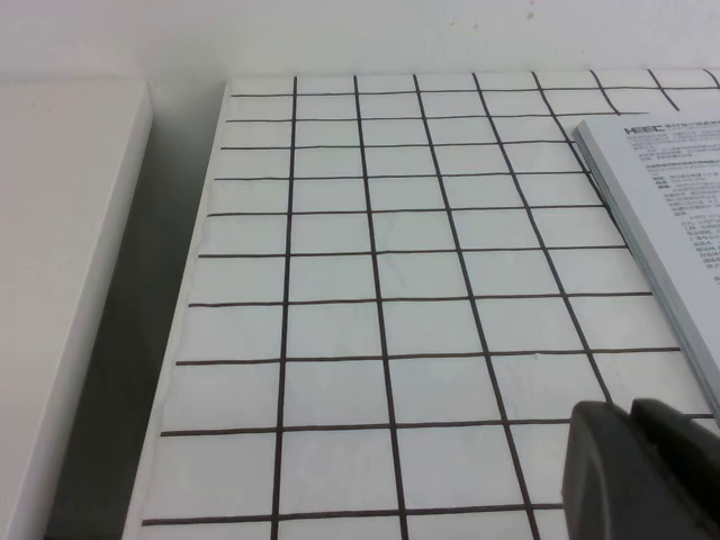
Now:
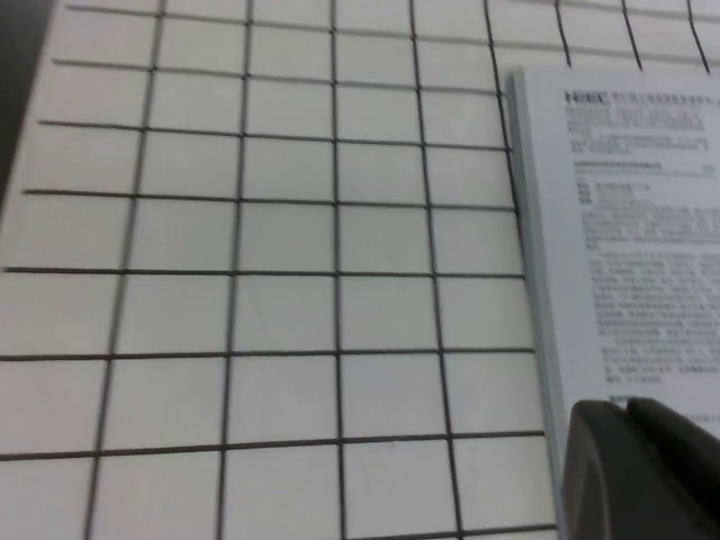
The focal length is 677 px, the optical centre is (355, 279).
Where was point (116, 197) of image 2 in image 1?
[276, 215]
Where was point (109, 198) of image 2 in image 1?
[271, 215]
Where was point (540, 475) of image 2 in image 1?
[678, 372]
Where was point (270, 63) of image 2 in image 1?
[378, 139]
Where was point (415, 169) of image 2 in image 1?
[510, 187]
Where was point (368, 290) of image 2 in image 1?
[487, 258]
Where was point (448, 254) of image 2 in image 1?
[551, 234]
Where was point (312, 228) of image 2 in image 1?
[432, 225]
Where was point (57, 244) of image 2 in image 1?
[234, 244]
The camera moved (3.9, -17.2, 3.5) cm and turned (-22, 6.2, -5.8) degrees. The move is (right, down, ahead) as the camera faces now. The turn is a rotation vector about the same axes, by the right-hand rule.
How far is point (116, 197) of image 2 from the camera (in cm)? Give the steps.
In image 1: (276, 215)
Lens distortion: small
Without the rotation = (276, 215) rotated by (22, -6.2, 5.8) degrees = (207, -90)
Disparity in y = -90 - 197 = -287 px
Pixels from centre = -90 - 279 = -369 px
Depth = (focal length * move down - pixels from centre * move ahead) / disparity = (677 * (-17.2) - (-369) * 3.5) / (-287) = (-11644.4 - (-1291.5)) / (-287) = -10352.9 / (-287) = 36.1 cm
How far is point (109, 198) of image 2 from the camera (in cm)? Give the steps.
In image 1: (271, 215)
Lens distortion: small
Without the rotation = (271, 215) rotated by (22, -6.2, 5.8) degrees = (202, -90)
Disparity in y = -90 - 198 = -288 px
Pixels from centre = -90 - 279 = -369 px
Depth = (focal length * move down - pixels from centre * move ahead) / disparity = (677 * (-17.2) - (-369) * 3.5) / (-288) = (-11644.4 - (-1291.5)) / (-288) = -10352.9 / (-288) = 35.9 cm
